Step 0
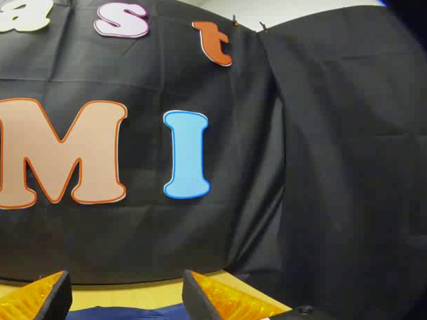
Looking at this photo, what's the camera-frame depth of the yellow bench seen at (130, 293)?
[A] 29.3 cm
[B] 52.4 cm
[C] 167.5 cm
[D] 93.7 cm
[B] 52.4 cm
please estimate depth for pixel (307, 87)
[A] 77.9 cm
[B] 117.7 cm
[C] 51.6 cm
[A] 77.9 cm
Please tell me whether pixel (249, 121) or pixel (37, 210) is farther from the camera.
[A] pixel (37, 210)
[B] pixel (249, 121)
[B] pixel (249, 121)
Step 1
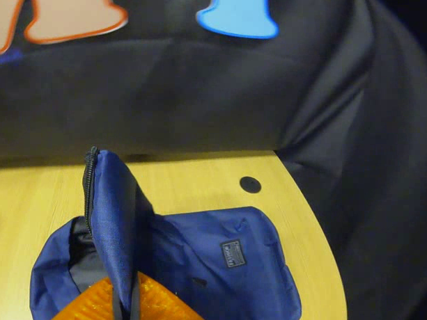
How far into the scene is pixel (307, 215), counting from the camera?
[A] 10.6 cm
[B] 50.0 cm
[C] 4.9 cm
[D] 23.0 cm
[B] 50.0 cm
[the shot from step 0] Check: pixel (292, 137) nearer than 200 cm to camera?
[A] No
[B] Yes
[B] Yes
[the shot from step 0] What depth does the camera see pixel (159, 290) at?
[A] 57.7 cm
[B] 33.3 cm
[A] 57.7 cm
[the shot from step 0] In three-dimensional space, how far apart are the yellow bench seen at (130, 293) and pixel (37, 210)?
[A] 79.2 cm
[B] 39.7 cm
[B] 39.7 cm
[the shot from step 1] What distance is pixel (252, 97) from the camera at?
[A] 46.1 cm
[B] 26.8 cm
[A] 46.1 cm
